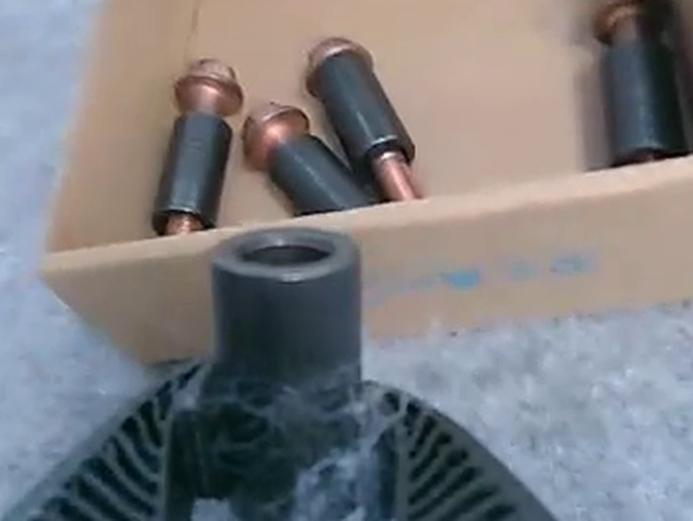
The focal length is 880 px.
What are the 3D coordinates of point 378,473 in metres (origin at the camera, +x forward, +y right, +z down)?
(0.102, 0.004, 0.024)

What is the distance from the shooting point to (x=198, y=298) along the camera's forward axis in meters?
0.203

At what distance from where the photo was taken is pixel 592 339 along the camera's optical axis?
0.205 meters

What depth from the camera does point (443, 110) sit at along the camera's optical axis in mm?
248

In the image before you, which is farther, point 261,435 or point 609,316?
point 609,316

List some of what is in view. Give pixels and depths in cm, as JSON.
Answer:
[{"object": "dark sleeve", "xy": [282, 341], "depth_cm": 9.4}]

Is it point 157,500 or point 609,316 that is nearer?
point 157,500

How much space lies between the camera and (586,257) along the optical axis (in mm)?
185

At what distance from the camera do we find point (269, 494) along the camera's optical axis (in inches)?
3.80

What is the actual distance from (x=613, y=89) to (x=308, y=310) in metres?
0.152

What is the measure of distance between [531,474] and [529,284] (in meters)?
0.041

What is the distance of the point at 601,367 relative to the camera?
0.660 feet

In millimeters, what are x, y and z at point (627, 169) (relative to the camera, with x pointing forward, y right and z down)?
(164, 52, -17)

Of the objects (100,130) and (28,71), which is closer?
(100,130)

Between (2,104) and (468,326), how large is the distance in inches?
7.74

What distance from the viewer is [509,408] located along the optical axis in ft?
0.665

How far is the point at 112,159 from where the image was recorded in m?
0.234

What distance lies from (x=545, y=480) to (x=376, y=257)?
6.1 cm
